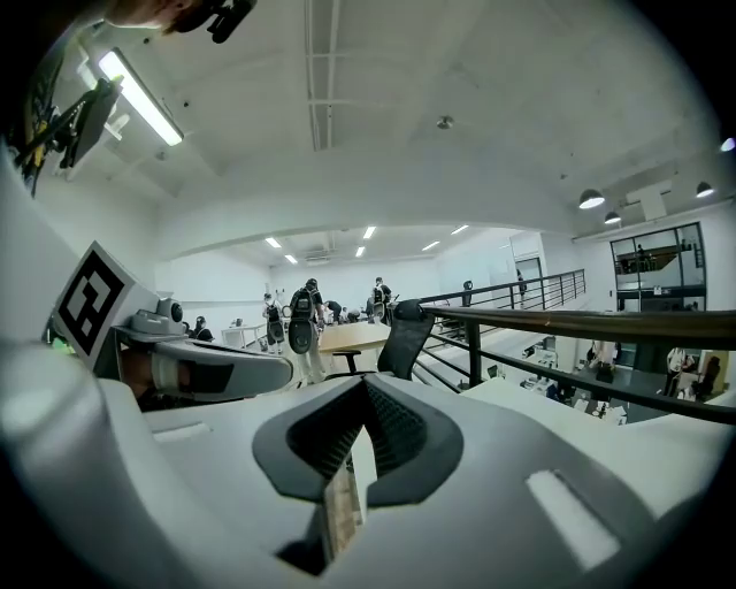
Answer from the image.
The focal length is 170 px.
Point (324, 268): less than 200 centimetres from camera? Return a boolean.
false

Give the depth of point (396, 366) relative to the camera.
122 centimetres.

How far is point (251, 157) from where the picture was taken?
Point (251, 157) sits about 191 centimetres away.

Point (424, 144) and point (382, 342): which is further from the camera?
Point (424, 144), by depth.

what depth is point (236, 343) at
Roughly 399 centimetres from the viewpoint.

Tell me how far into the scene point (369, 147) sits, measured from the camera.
220 centimetres, roughly.

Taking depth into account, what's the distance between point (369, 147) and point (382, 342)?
approx 275 centimetres

